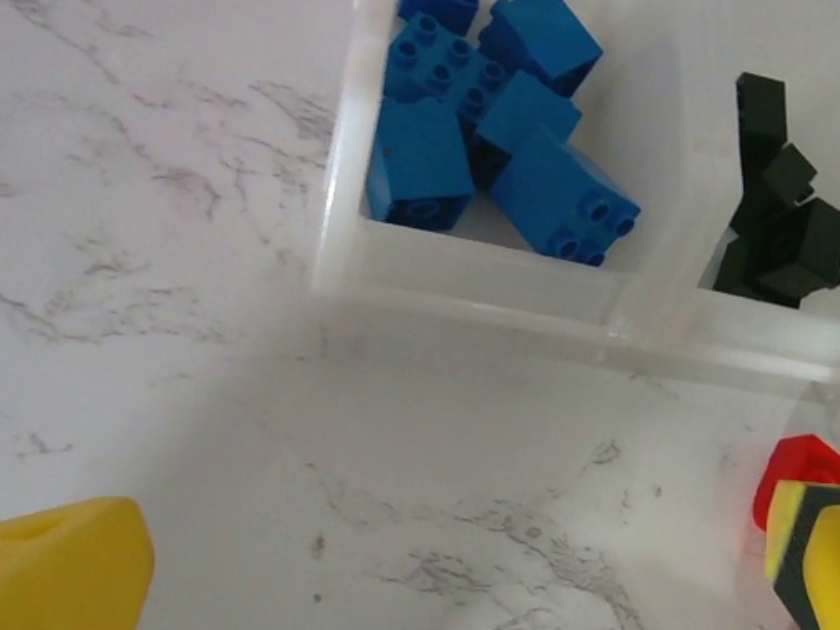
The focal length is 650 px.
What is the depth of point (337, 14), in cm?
28.2
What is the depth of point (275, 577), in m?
0.21
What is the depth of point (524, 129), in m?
0.25
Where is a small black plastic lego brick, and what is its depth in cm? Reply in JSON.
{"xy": [760, 95], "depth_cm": 26.6}
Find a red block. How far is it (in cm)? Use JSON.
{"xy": [804, 457], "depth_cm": 26.5}
